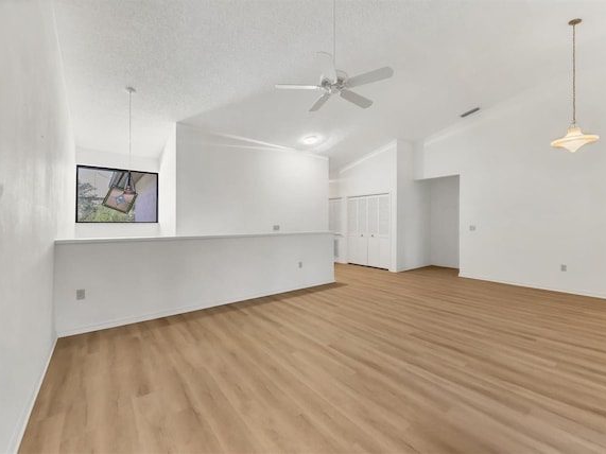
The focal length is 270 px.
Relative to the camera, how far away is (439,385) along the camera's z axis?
6.40 feet

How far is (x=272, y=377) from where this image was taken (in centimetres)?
211

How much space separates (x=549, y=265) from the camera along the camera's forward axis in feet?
15.9

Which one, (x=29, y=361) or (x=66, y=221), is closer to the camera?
(x=29, y=361)

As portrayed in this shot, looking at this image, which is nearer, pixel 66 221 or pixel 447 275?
pixel 66 221

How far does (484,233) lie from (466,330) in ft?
11.9

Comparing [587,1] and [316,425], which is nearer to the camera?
[316,425]

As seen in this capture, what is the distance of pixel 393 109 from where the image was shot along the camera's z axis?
5.27m

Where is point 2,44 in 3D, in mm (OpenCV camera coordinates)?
(-1376, -841, 1305)

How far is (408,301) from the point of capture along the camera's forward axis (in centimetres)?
410

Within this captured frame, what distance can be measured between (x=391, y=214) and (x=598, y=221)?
3.63 m

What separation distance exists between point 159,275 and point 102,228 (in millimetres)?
4034

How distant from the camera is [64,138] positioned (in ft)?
12.1

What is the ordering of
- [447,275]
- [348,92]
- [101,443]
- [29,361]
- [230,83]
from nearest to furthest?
1. [101,443]
2. [29,361]
3. [348,92]
4. [230,83]
5. [447,275]

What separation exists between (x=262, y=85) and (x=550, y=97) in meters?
5.19

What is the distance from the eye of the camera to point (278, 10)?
271cm

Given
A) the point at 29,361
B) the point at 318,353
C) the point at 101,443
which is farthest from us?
the point at 318,353

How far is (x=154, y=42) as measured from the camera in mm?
2919

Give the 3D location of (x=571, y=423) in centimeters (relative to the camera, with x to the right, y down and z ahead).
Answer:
(158, 116, 156)

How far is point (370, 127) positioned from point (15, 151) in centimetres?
563

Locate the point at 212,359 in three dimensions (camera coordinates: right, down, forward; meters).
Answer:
(-0.78, 1.14, 2.40)

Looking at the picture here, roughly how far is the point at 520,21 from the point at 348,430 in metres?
4.90

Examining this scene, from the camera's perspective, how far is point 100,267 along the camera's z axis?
10.3ft
